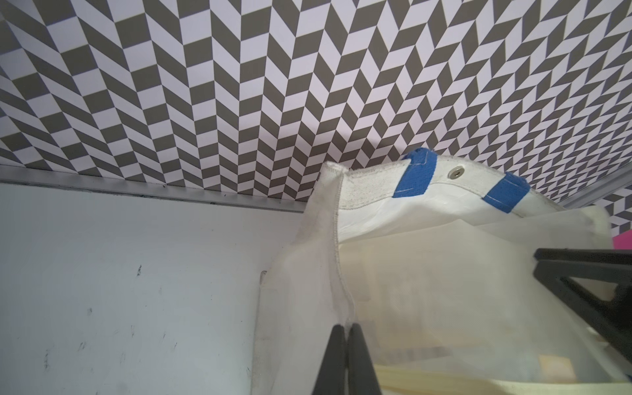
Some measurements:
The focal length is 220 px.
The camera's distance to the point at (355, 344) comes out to 8 centimeters.
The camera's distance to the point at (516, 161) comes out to 44 centimeters.
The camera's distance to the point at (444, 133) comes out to 36 centimeters.
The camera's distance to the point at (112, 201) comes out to 31 centimeters.
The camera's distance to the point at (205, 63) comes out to 23 centimeters.
